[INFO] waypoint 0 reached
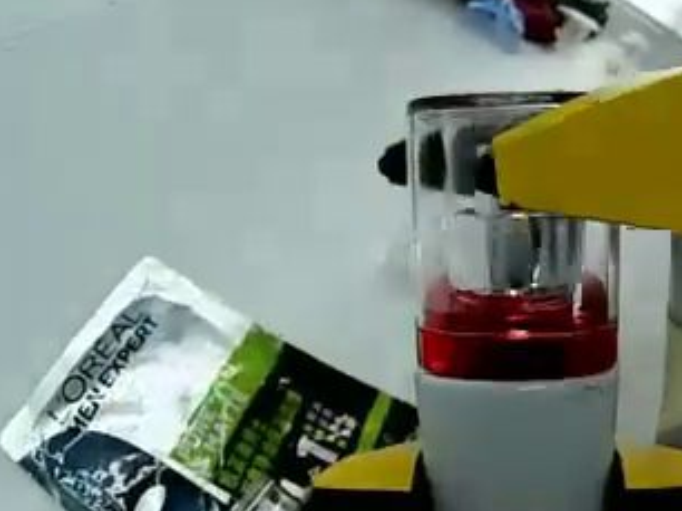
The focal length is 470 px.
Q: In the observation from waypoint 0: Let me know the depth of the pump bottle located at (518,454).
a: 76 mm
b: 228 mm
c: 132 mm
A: a
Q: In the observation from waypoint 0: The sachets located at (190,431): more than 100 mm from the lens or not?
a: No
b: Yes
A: b
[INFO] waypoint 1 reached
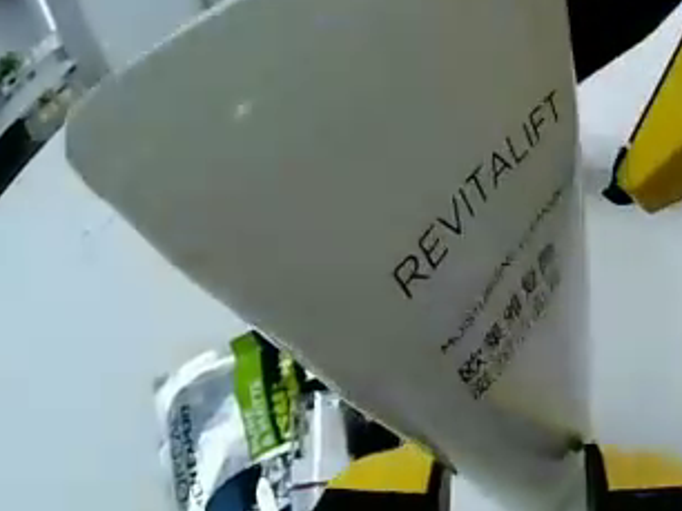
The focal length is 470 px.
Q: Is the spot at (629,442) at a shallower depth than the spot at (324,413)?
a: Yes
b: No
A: a
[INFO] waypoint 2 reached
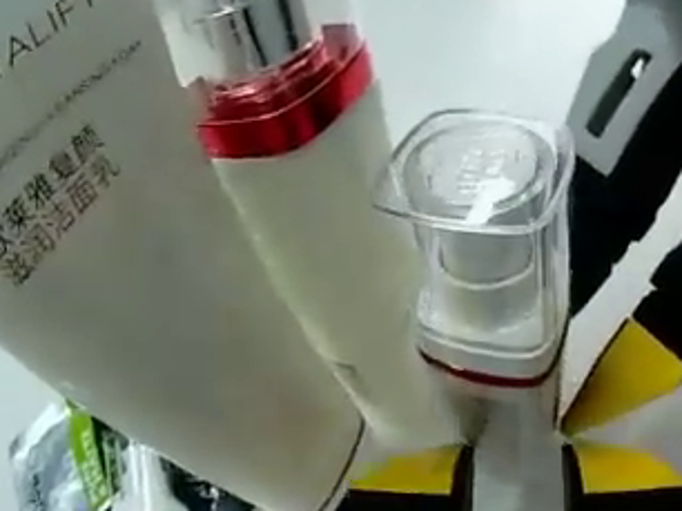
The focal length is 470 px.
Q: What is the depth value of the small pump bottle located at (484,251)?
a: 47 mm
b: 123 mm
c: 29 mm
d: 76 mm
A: d
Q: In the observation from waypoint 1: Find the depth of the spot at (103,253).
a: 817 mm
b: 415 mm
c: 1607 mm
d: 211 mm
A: b
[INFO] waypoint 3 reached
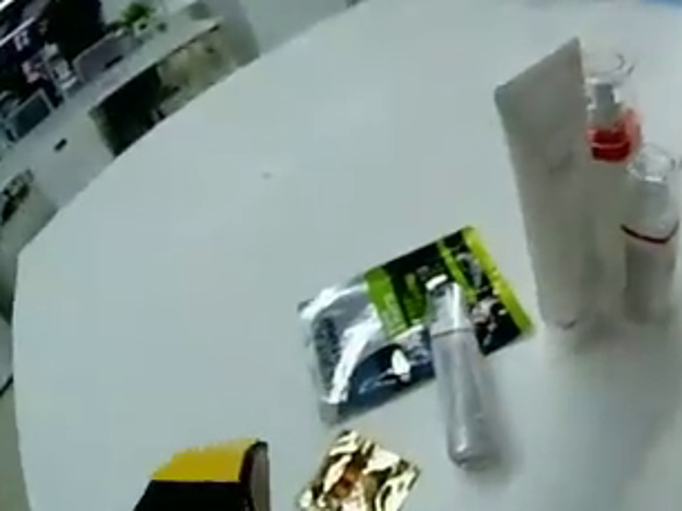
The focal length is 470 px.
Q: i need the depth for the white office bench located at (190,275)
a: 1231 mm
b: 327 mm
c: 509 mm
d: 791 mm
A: c
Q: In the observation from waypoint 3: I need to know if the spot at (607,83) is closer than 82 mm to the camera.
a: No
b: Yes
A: a
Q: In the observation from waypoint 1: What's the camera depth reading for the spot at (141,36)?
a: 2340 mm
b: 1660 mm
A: a
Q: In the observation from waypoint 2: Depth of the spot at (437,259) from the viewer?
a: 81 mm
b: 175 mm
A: a
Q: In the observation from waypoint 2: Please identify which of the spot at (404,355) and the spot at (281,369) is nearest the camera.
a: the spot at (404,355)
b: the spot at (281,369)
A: b
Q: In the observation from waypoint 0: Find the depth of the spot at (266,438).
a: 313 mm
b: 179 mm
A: b
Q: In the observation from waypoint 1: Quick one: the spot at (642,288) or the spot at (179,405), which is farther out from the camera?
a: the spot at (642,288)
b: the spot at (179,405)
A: b
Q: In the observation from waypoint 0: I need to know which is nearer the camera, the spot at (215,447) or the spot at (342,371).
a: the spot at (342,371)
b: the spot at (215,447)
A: b
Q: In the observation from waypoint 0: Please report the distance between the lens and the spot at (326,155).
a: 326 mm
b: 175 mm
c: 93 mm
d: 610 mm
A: a
